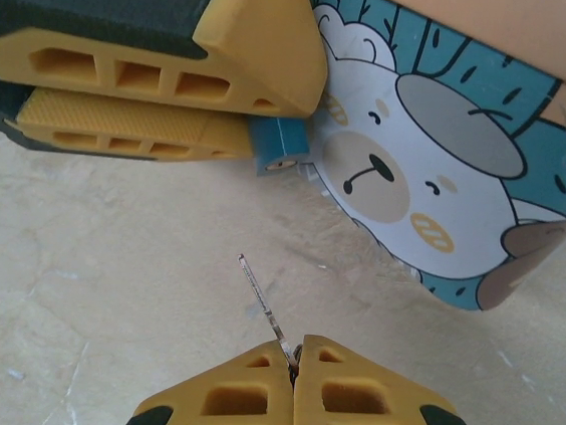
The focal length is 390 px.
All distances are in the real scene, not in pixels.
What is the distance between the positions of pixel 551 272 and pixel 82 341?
199mm

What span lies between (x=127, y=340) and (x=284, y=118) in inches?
5.05

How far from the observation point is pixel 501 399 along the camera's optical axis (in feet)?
0.432

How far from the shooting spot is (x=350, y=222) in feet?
0.574

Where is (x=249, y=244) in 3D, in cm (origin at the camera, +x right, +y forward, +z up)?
(-1.5, 18.1, -1.5)

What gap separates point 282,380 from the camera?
0.072 m

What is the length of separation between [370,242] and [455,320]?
0.149ft

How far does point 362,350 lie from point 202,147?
0.100 metres

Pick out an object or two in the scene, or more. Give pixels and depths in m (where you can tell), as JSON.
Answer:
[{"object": "padlock", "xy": [281, 146], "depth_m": 0.100}, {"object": "key", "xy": [264, 302]}]

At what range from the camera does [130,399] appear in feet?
0.523

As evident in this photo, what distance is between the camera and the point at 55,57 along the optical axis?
67mm

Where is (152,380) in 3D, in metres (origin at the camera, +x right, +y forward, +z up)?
(-0.054, 0.161, -0.069)

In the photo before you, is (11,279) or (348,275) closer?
(348,275)

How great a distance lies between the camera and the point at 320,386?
7.0 centimetres

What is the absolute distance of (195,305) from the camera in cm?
17.3

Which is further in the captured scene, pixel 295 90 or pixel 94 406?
pixel 94 406

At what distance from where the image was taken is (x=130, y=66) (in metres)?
0.072

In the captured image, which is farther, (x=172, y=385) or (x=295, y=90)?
(x=172, y=385)
